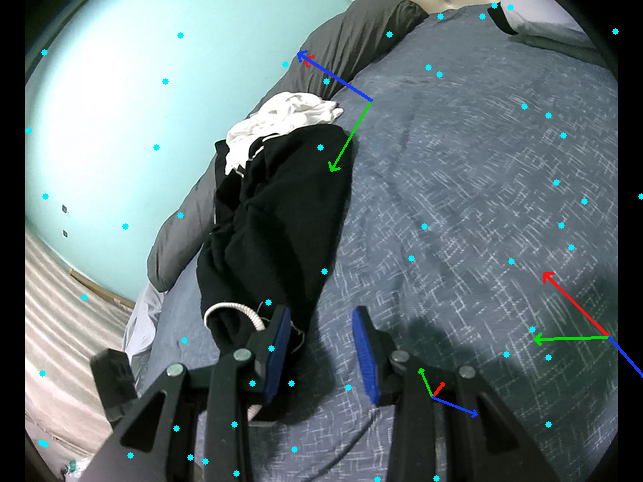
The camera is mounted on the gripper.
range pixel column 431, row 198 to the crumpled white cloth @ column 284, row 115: 49.5 centimeters
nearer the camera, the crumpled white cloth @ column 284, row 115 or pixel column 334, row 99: the crumpled white cloth @ column 284, row 115
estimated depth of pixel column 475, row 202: 14.3 centimeters
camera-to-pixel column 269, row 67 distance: 78.2 centimeters
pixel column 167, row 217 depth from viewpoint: 116.8 centimeters
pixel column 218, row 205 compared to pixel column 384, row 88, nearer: pixel column 384, row 88
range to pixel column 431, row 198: 18.0 centimeters
